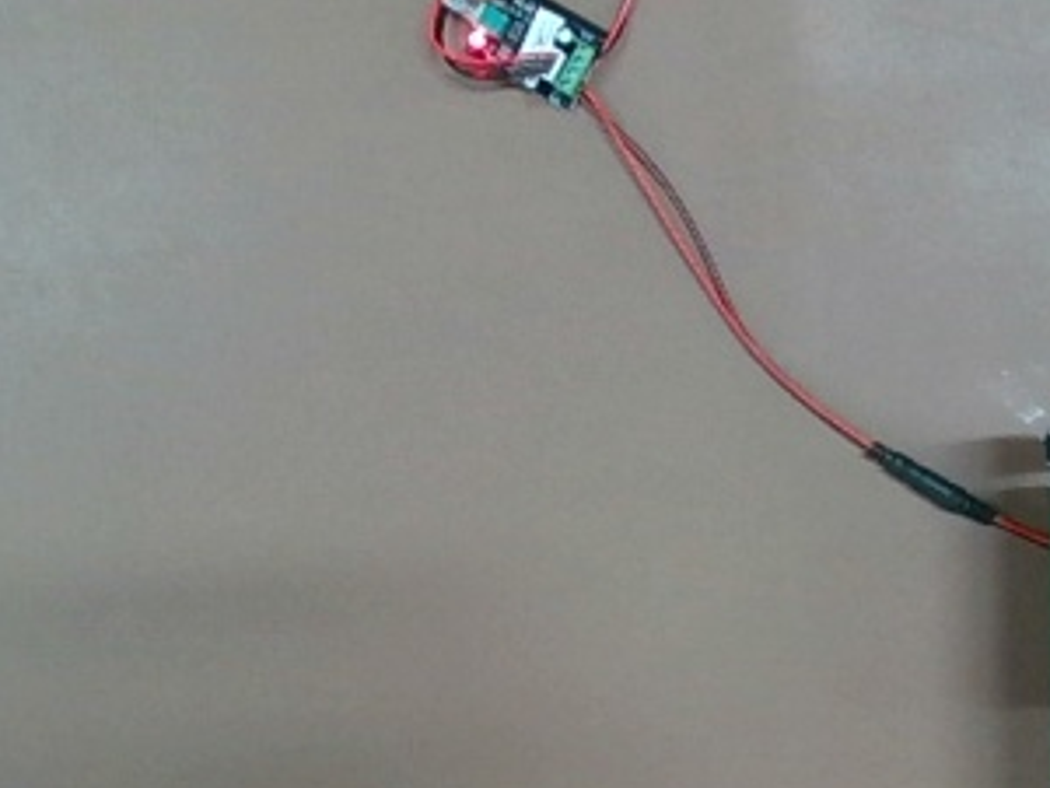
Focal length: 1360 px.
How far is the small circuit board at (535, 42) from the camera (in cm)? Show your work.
True size: about 5.3 cm
Edges: (474, 8), (590, 73)
Size in the image = sqrt((590 - 474)^2 + (73 - 8)^2) = 133 px
Depth = focal length * true size / size in the image = 1360 * 5.3 / 133 = 54.2 cm
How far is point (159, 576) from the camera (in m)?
0.592
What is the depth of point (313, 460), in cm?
58.3
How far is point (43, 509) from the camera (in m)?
0.589
